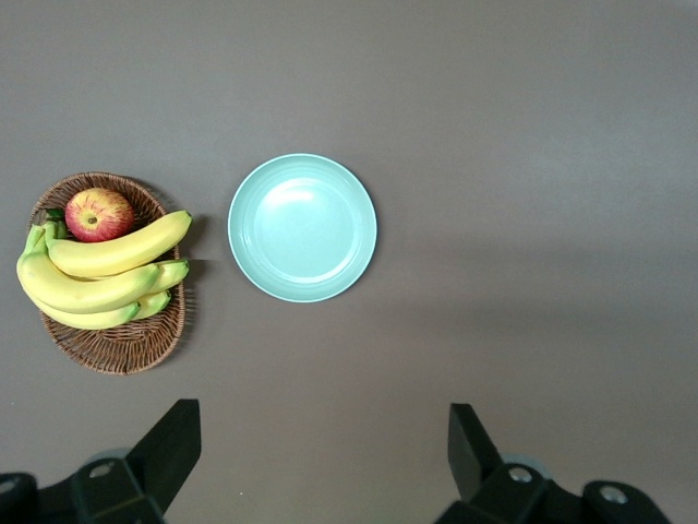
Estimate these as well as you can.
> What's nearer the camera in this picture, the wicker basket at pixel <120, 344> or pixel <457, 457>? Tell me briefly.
Pixel <457, 457>, by the look of it.
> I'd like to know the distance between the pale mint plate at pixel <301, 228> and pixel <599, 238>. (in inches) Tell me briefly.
About 16.3 inches.
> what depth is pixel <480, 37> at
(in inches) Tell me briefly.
The camera is 21.3 inches from pixel <480, 37>.
